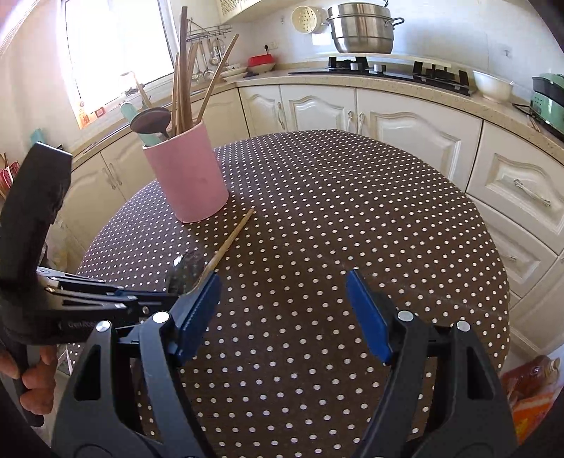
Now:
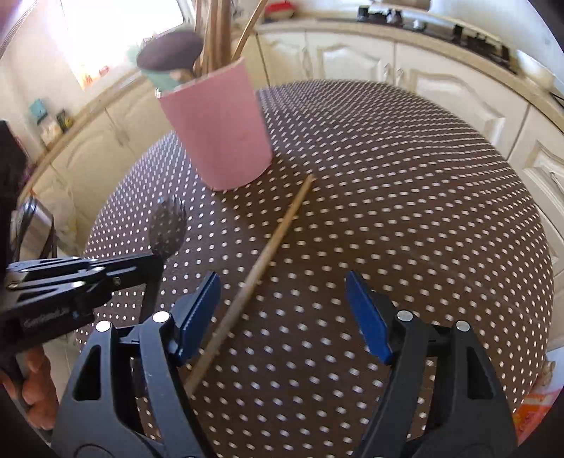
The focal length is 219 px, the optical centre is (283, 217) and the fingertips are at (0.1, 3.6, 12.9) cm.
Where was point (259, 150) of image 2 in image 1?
[216, 191]
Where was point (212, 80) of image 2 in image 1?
[180, 138]
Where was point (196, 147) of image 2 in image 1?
[170, 188]
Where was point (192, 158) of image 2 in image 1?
[167, 196]
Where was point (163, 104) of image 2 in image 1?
[147, 154]
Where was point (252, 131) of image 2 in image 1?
[211, 177]
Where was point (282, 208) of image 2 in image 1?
[228, 233]
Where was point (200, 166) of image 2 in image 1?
[172, 203]
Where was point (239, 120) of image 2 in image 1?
[201, 168]
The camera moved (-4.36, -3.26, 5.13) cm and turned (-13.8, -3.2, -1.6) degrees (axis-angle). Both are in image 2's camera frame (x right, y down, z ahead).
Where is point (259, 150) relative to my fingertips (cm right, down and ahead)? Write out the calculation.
In image 1: (216, 191)
Lens distortion: too large to triangulate
Depth ≈ 19.1 cm
Right of the camera ≈ -2.2 cm
Down from the camera ≈ -6.1 cm
From the fingertips = (right, down, depth) − fingertips = (-2.2, -6.1, 19.1) − (0.1, 3.6, 12.9) = (-2.3, -9.7, 6.2) cm
Is that point where the fingertips would close? no
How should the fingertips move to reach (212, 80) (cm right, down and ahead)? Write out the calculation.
In image 1: (180, 138)
Lens distortion: too large to triangulate
Depth ≈ 12.2 cm
Right of the camera ≈ -4.9 cm
Down from the camera ≈ -9.4 cm
From the fingertips = (right, down, depth) − fingertips = (-4.9, -9.4, 12.2) − (0.1, 3.6, 12.9) = (-5.0, -13.0, -0.7) cm
Is that point where the fingertips would close? no
